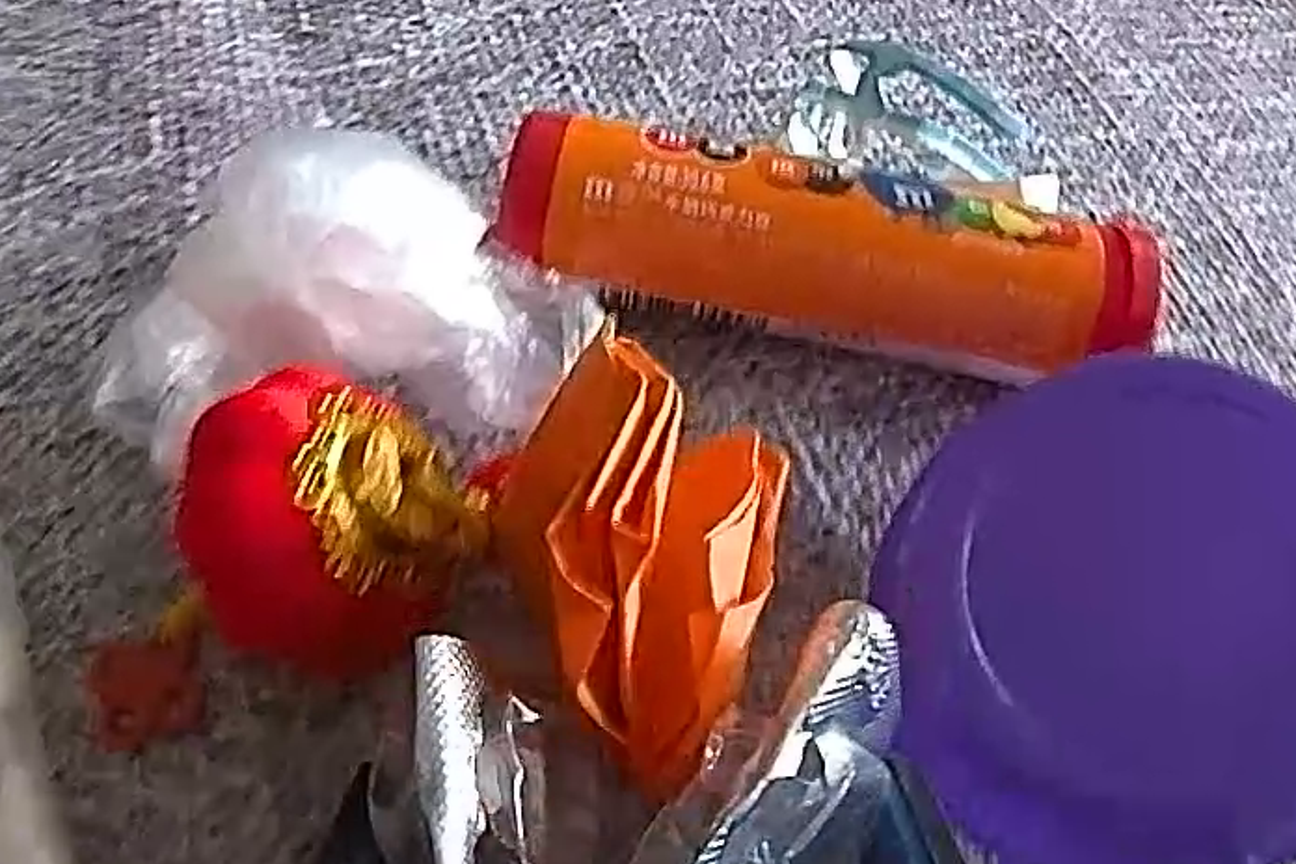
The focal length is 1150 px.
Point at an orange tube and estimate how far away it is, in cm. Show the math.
Pixel: (883, 263)
Opposite edges: (812, 335), (847, 169)
Size in pixels = √((847 − 812)² + (335 − 169)²) = 170 px
True size ≈ 2.4 cm
Depth = focal length × true size ÷ size in pixels = 1150 × 2.4 ÷ 170 = 16.2 cm
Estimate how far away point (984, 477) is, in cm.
13.2
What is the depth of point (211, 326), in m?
0.135
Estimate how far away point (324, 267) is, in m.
0.135
